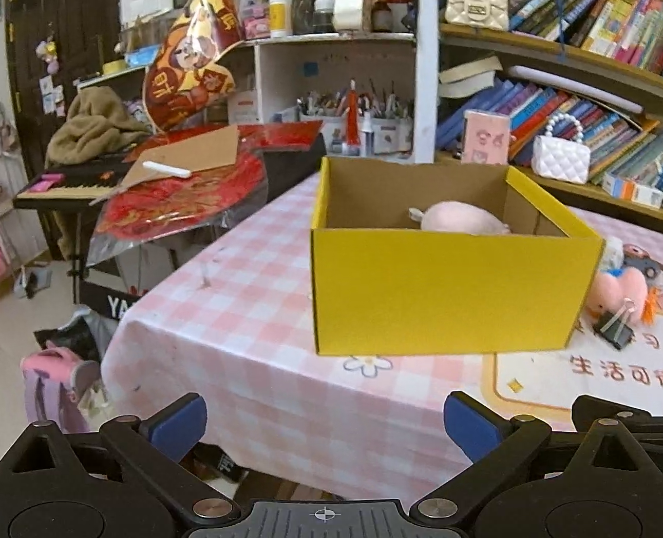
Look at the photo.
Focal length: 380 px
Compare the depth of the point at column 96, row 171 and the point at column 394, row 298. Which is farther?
The point at column 96, row 171
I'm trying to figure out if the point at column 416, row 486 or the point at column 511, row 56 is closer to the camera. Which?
The point at column 416, row 486
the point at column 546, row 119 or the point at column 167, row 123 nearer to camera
The point at column 546, row 119
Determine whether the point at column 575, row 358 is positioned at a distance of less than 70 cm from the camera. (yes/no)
Yes
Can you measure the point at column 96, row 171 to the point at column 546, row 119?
Around 108.4 cm
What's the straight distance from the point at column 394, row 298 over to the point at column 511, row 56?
Around 70.9 cm
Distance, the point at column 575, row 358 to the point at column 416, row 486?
Around 19.4 cm
